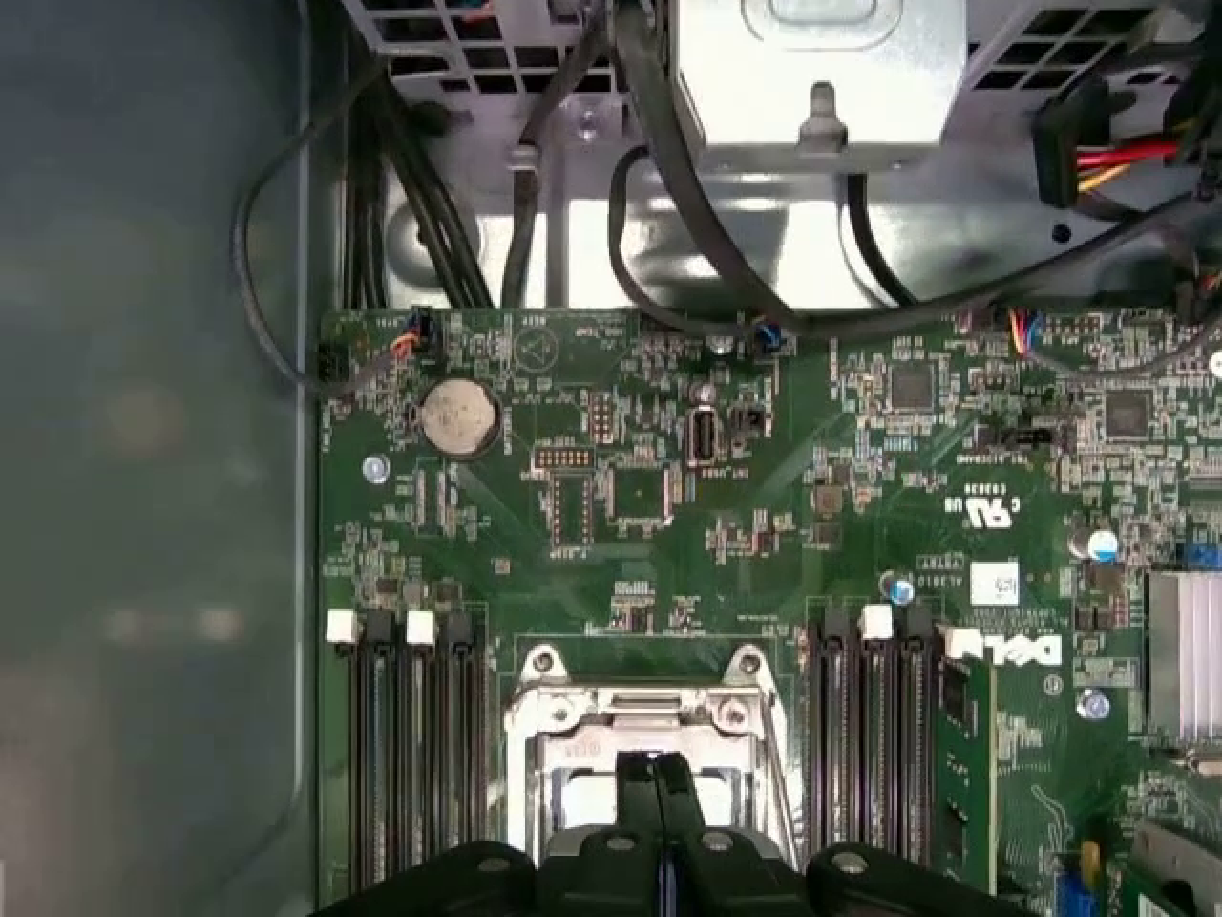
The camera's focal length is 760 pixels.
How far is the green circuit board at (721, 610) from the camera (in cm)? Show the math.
Real size ≈ 22.6 cm
Endpoints: (319, 604), (1148, 617)
Apparent size = sqrt((1148 - 319)^2 + (617 - 604)^2) = 829 px
Depth = focal length * real size / apparent size = 760 * 22.6 / 829 = 20.7 cm
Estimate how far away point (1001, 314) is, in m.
0.191
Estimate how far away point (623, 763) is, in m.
0.149
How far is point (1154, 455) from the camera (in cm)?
20.2
